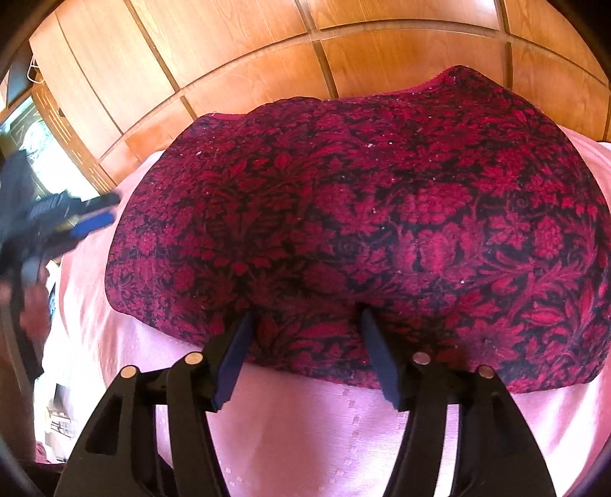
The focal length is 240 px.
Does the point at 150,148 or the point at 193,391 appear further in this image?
the point at 150,148

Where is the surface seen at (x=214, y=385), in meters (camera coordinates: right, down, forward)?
(-0.030, 0.042, 0.064)

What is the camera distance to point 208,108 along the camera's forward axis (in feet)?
1.585

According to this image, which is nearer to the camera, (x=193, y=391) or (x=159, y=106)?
(x=193, y=391)

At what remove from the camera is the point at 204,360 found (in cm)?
7.2

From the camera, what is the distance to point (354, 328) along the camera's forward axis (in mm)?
111

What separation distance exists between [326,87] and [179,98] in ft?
1.273

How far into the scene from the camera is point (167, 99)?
45.9 cm

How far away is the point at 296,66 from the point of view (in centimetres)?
36.2

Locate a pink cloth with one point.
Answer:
(325,432)

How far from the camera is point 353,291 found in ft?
0.384

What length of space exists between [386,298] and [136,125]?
2.862 feet

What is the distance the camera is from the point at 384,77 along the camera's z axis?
0.359 metres

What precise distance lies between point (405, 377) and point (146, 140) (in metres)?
0.902

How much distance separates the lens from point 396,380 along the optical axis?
0.219 ft

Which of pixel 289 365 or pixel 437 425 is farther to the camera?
pixel 289 365

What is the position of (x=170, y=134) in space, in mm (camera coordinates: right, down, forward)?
(-423, -377, 572)

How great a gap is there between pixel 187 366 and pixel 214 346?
0.016 m
